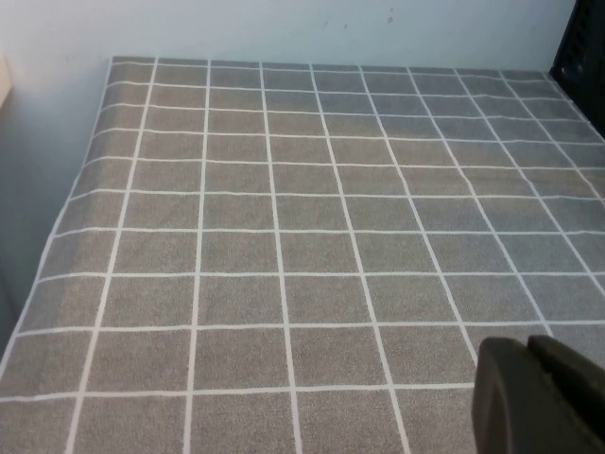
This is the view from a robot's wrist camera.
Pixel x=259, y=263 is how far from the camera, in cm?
Maybe 35.0cm.
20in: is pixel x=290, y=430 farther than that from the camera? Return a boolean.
false
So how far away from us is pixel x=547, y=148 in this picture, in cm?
About 48.6cm from the camera.
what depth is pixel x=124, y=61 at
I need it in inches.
It's about 21.4in away.
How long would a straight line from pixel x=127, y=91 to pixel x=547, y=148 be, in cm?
Around 36.3cm, point to point.
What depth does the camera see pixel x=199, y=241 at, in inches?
The depth is 14.2in.
